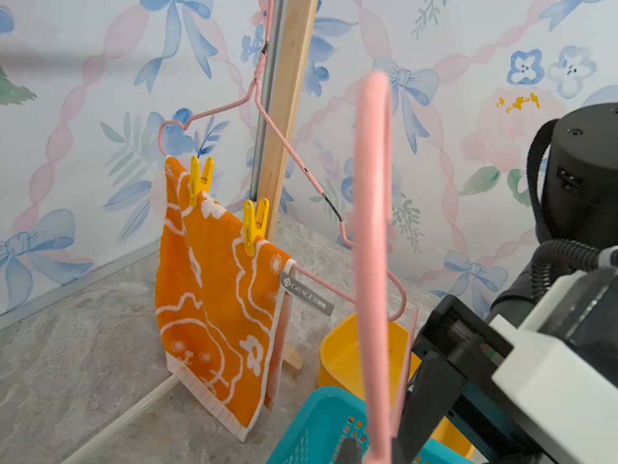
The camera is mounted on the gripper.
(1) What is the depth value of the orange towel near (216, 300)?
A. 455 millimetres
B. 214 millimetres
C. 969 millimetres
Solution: A. 455 millimetres
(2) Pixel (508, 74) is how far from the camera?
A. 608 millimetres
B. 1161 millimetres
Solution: A. 608 millimetres
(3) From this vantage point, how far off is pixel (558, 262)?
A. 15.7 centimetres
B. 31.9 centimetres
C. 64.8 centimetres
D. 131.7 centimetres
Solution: A. 15.7 centimetres
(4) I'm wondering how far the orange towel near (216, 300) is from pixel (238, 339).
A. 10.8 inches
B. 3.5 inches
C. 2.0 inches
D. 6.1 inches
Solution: C. 2.0 inches
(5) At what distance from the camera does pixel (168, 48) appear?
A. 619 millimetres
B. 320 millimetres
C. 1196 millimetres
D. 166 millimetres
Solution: A. 619 millimetres
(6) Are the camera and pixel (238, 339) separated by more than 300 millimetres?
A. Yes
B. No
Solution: A. Yes
